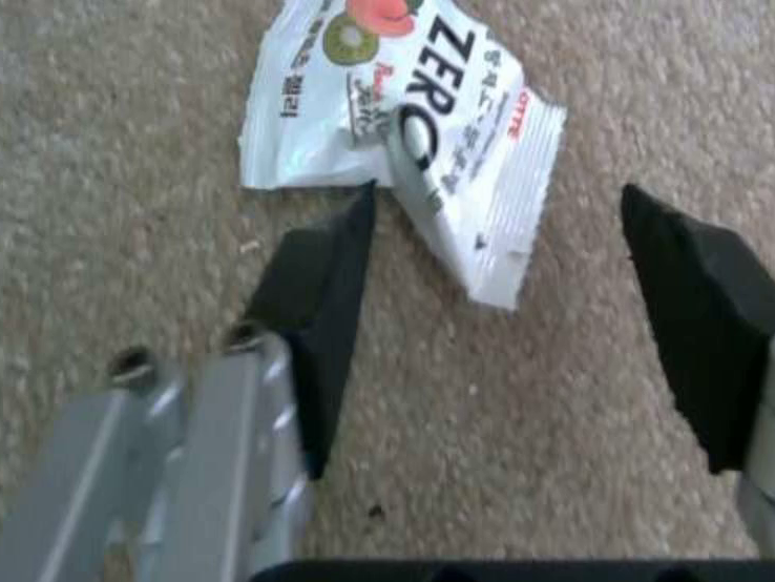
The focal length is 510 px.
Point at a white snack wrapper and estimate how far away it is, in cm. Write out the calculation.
Location: (381, 86)
Edges: (262, 43), (546, 184)
Span in the image = √((546 − 262)² + (184 − 43)²) = 317 px
True span ≈ 8.4 cm
Distance from the camera = focal length × true span ÷ span in the image = 510 × 8.4 ÷ 317 = 13.5 cm
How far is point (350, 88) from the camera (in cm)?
13.3
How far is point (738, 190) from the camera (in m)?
0.160
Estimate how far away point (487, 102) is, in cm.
14.0
